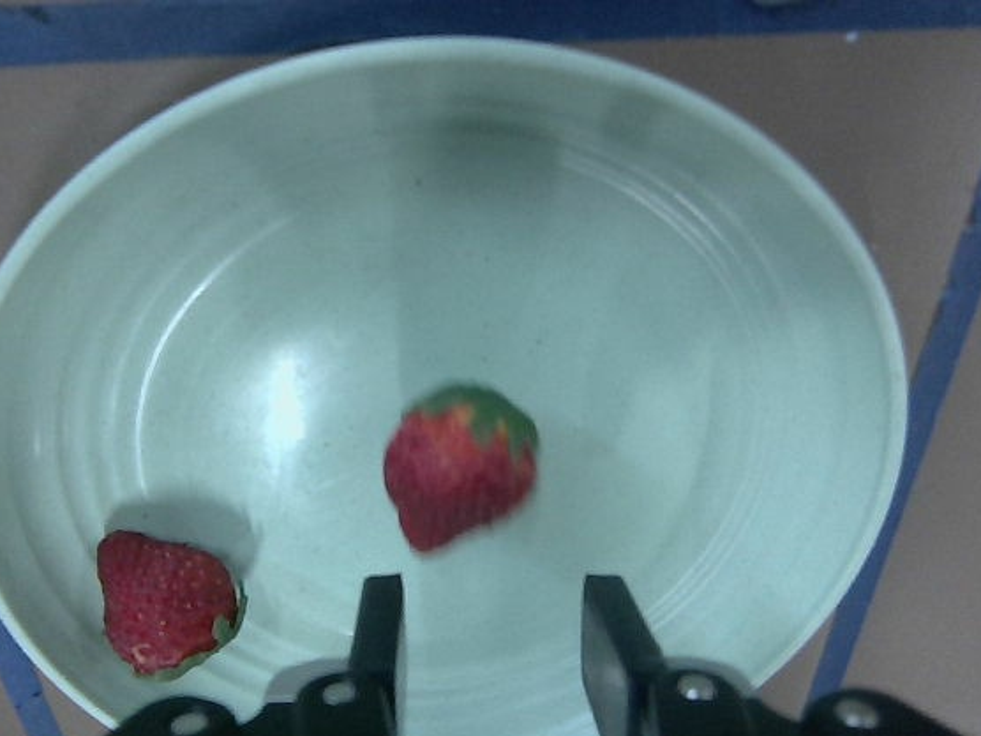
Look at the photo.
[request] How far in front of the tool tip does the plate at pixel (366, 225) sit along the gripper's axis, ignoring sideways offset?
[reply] 1.2 cm
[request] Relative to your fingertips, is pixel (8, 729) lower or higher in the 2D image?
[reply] lower
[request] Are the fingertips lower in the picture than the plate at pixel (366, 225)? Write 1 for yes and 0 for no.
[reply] 1
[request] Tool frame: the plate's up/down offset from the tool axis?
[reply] up 7.5 cm
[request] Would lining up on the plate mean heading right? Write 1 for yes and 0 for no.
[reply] 0
